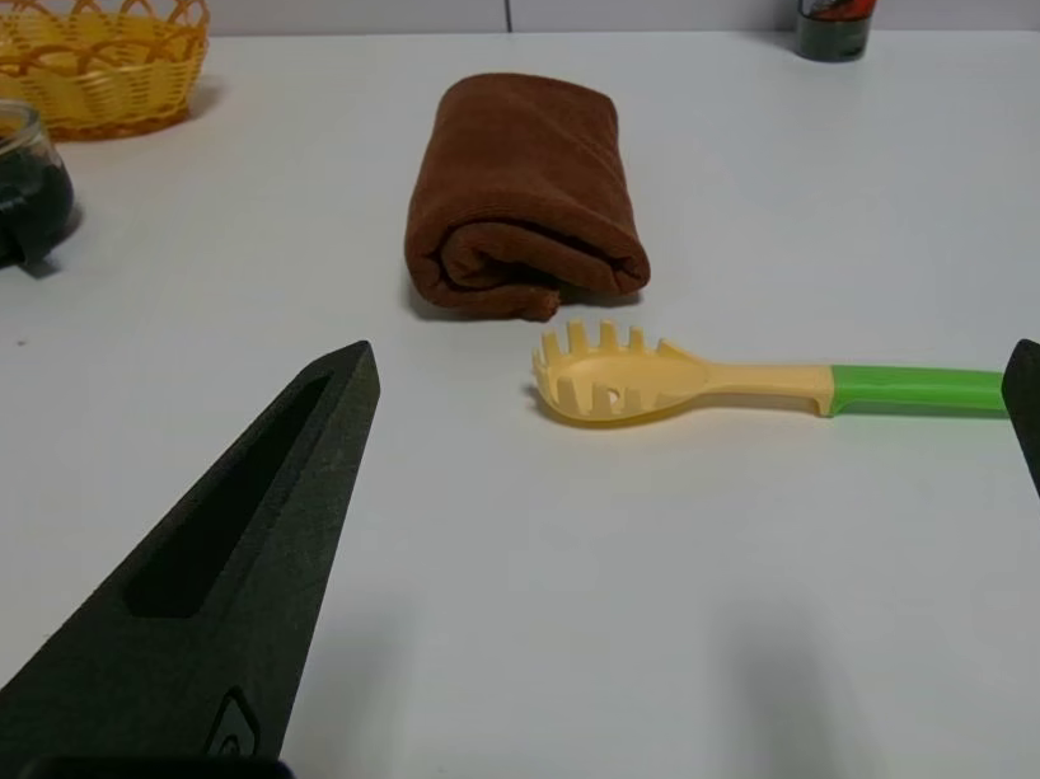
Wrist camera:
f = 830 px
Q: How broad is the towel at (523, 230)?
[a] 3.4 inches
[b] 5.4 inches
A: [a]
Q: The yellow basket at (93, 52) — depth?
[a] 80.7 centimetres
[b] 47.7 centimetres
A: [b]
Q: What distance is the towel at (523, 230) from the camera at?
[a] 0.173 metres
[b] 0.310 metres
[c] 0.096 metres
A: [b]
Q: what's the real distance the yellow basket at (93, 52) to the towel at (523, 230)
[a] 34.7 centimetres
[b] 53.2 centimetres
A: [a]
